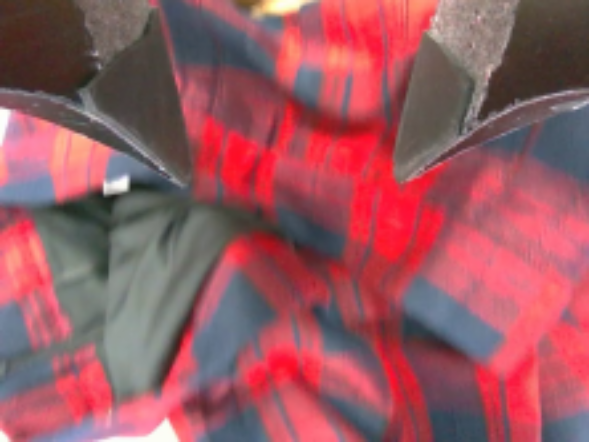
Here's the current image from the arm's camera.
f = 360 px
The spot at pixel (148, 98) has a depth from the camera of 4 in.
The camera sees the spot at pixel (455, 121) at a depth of 4 in.
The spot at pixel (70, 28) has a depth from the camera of 3 in.
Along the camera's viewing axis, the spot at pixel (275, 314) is 7 in out.
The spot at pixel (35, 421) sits 7 in from the camera.
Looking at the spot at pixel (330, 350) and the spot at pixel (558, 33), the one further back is the spot at pixel (330, 350).
